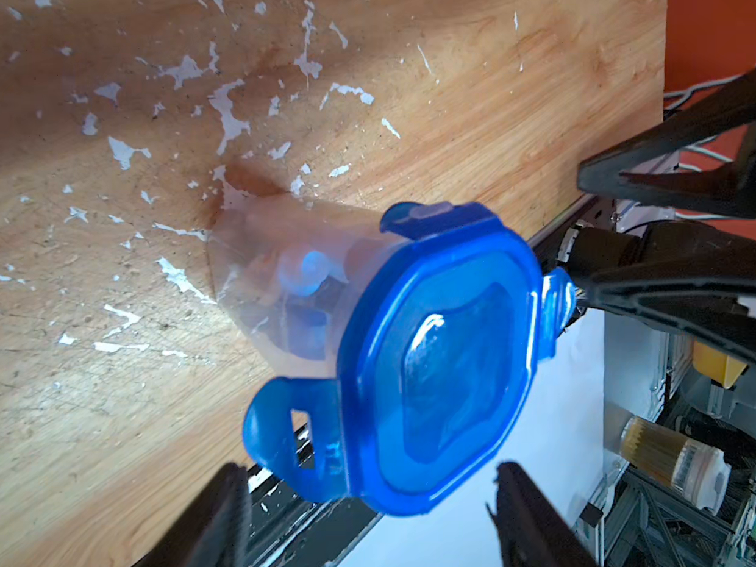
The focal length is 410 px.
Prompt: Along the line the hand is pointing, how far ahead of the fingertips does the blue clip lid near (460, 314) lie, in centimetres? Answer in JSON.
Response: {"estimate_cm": 3.1}

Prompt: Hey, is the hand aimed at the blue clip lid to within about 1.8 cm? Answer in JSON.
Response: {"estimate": false}

